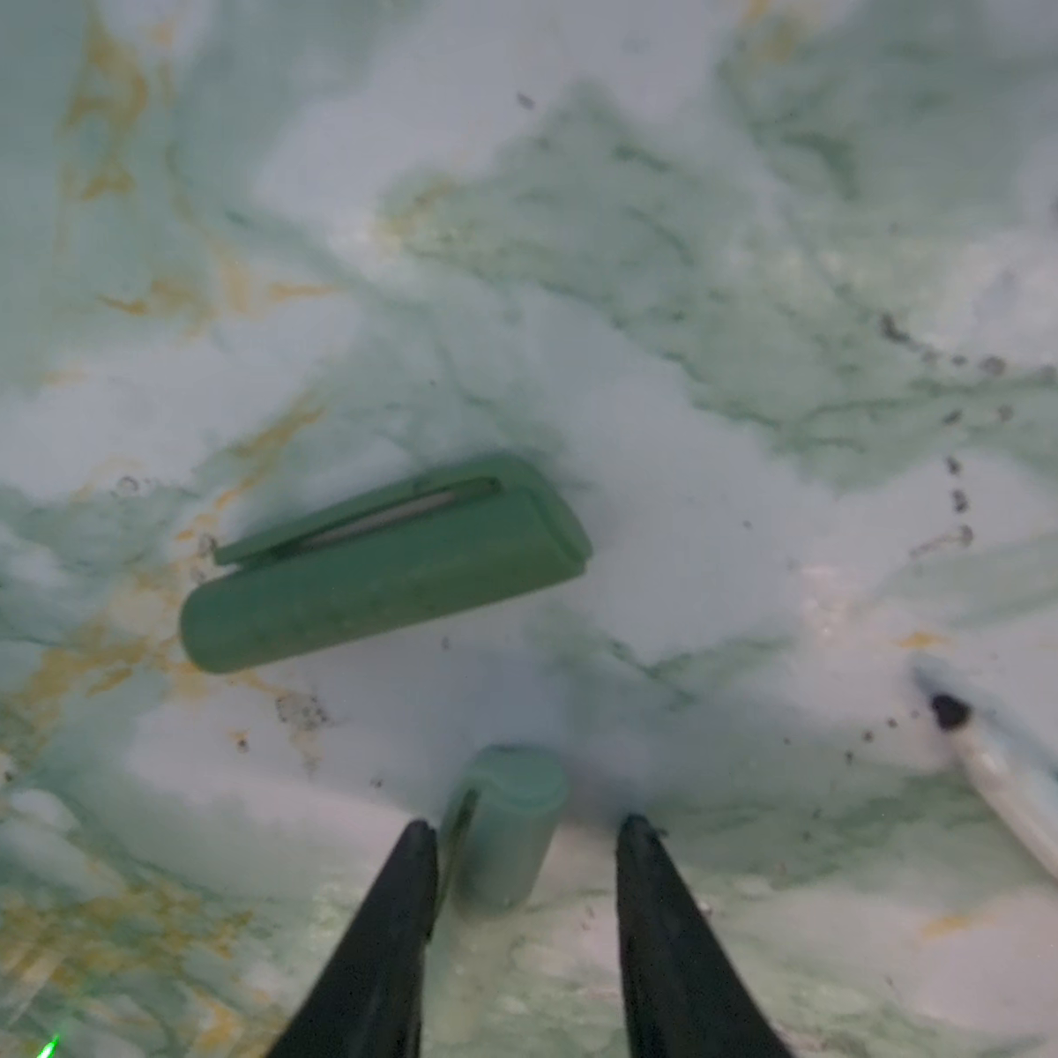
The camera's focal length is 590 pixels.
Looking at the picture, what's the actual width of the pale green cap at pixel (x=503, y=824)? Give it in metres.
0.017 m
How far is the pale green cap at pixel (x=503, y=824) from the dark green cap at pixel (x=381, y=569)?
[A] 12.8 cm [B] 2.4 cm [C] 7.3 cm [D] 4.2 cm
[D]
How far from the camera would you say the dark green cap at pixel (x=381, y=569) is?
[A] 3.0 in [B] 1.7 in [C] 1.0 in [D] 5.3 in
[A]
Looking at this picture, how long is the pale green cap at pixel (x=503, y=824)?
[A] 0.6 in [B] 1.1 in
[B]
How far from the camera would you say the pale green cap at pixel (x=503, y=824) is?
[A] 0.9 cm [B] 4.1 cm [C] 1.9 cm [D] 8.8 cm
[D]
